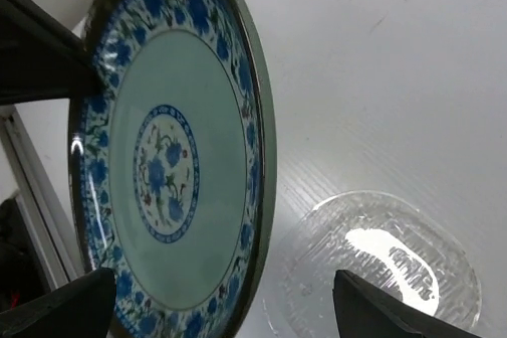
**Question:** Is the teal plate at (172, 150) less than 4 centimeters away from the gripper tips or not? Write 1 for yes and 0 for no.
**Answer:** 0

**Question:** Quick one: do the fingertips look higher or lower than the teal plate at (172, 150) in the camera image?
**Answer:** lower

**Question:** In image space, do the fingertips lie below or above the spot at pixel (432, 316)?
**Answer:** above

